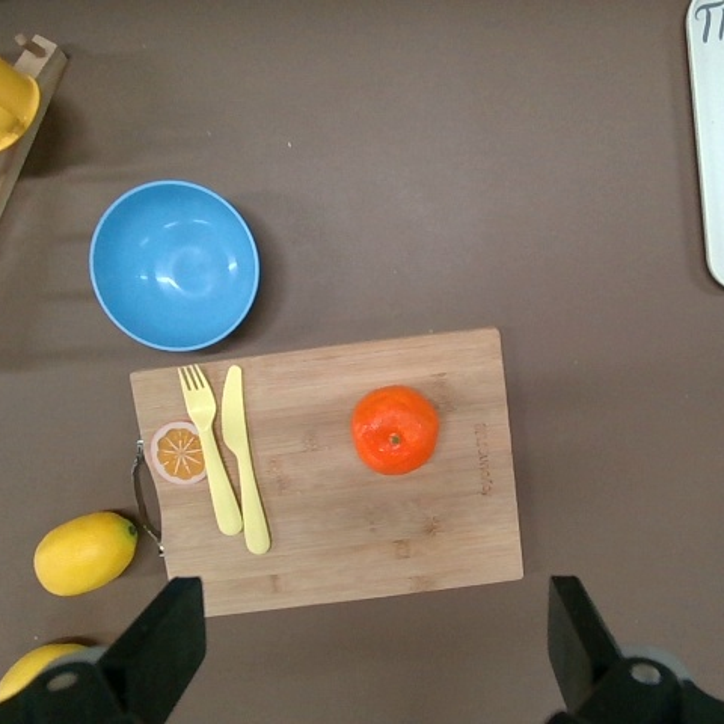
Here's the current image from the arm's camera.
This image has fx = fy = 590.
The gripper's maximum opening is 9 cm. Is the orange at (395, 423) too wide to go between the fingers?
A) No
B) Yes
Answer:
A) No
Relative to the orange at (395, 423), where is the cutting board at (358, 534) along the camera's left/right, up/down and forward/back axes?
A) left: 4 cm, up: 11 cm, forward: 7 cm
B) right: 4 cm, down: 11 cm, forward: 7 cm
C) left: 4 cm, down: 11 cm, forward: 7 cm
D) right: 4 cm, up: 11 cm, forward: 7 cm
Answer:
C) left: 4 cm, down: 11 cm, forward: 7 cm
